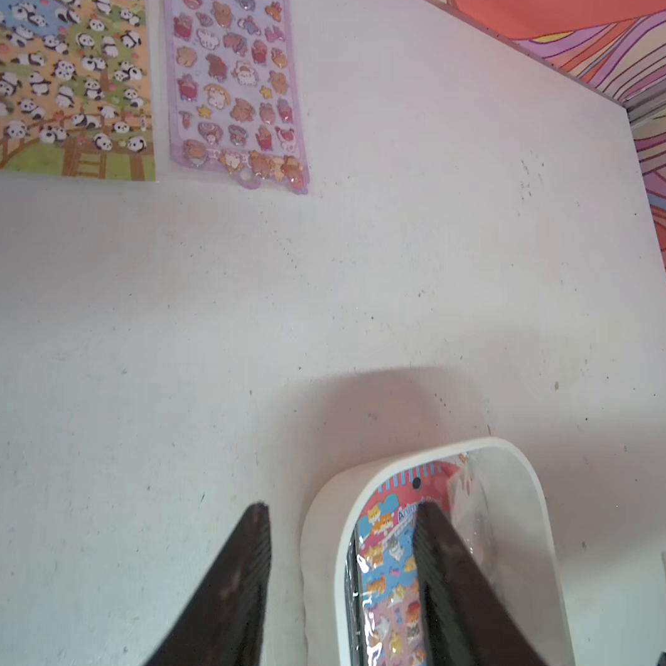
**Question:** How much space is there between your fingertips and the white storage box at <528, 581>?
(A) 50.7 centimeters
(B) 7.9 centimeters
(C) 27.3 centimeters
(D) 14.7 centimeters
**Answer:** (C)

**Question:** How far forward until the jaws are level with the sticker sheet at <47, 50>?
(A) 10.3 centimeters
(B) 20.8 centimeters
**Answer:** (B)

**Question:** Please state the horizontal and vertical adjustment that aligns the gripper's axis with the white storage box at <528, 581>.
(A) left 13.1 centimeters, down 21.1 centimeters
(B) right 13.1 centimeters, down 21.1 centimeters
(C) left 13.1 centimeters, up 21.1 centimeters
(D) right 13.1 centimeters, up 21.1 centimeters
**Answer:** (B)

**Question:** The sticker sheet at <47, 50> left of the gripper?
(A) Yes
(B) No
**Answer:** (A)

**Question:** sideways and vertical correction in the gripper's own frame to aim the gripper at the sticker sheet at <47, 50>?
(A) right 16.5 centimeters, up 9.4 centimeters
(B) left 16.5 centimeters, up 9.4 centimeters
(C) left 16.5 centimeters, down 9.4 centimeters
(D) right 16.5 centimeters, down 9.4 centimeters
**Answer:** (B)

